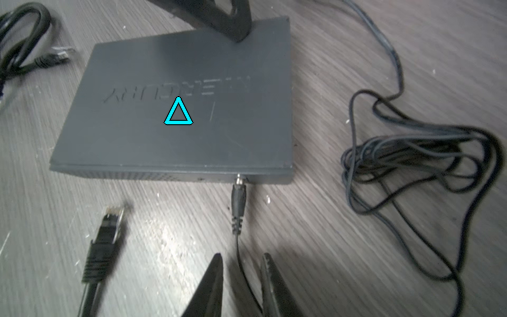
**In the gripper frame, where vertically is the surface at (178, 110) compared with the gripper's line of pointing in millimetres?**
up: 62 millimeters

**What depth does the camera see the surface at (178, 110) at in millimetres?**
117 millimeters

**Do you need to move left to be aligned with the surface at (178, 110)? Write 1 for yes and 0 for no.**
1

